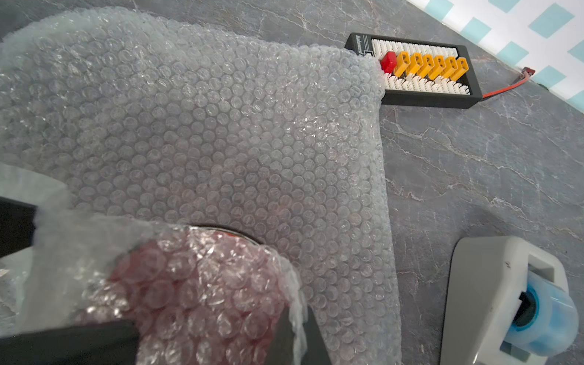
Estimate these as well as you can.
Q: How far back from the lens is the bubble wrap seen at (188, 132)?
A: 18.3 cm.
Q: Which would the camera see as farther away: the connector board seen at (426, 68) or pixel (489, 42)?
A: Pixel (489, 42).
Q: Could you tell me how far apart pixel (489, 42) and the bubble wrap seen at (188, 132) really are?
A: 42.7 cm.
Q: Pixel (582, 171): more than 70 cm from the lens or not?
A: No.
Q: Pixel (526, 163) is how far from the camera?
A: 27.0 cm.
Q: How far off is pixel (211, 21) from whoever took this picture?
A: 24.9 cm.
